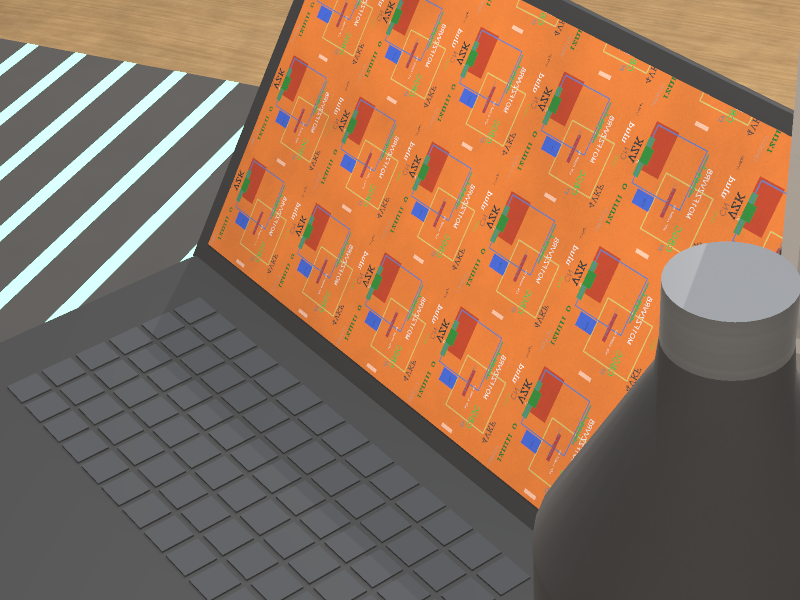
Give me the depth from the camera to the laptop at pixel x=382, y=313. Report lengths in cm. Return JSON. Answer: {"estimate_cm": 81.7}
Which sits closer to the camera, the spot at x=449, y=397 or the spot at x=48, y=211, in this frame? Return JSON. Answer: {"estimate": "spot at x=449, y=397"}
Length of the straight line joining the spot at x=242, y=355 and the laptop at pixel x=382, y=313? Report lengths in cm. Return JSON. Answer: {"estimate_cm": 8.0}
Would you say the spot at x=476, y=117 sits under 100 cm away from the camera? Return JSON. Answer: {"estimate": true}
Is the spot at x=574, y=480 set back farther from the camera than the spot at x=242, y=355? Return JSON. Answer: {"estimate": false}
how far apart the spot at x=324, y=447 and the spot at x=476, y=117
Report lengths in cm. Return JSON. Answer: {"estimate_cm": 16.7}
